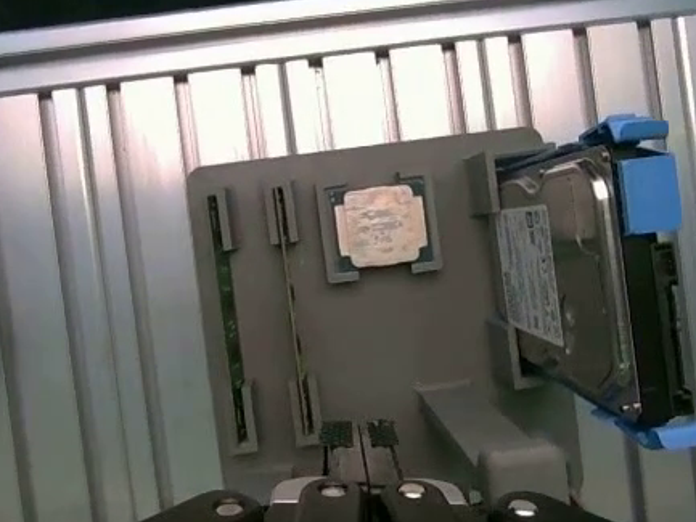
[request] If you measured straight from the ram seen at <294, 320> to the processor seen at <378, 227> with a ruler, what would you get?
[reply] Close to 2.7 in.
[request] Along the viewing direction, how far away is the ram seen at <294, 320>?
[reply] Around 13.6 in.
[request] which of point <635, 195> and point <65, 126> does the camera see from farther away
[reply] The farther one is point <65, 126>.
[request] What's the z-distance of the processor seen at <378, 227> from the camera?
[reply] Somewhere near 13.8 in.
